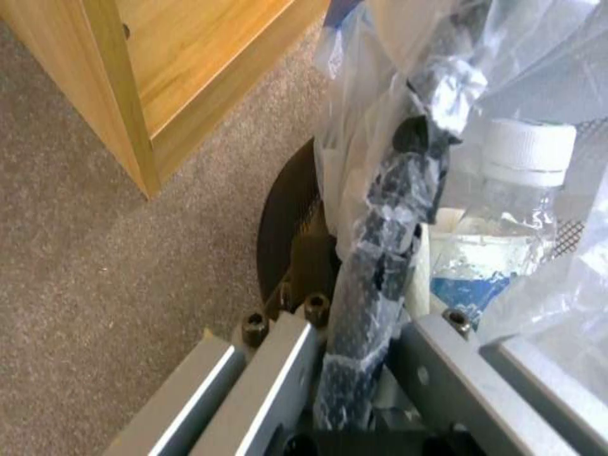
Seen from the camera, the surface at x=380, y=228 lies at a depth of 7.0 cm.
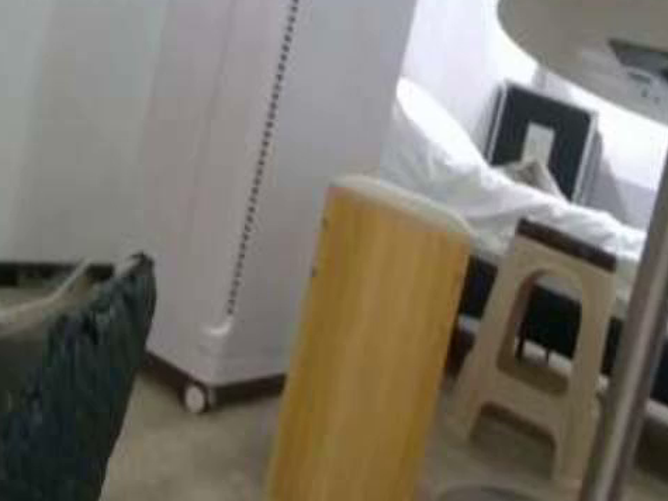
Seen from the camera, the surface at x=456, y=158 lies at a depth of 243.1 cm.
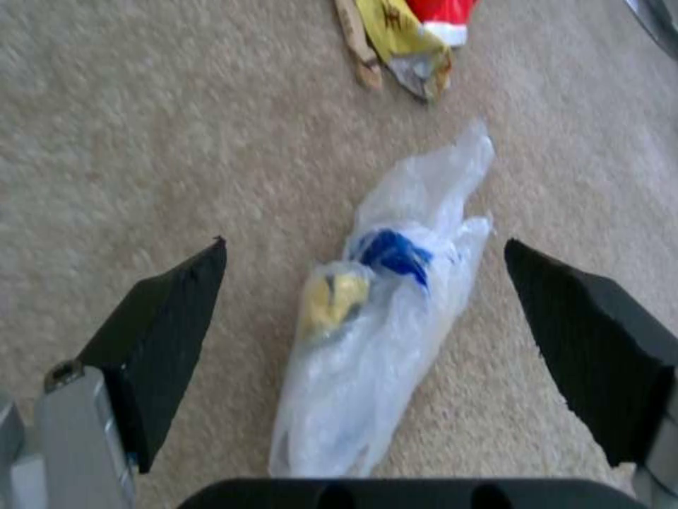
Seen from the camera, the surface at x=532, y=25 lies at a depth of 54.1 cm.
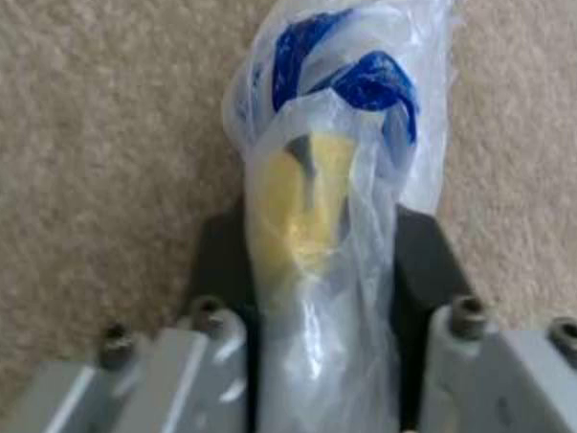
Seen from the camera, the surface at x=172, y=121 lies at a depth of 14.9 cm.
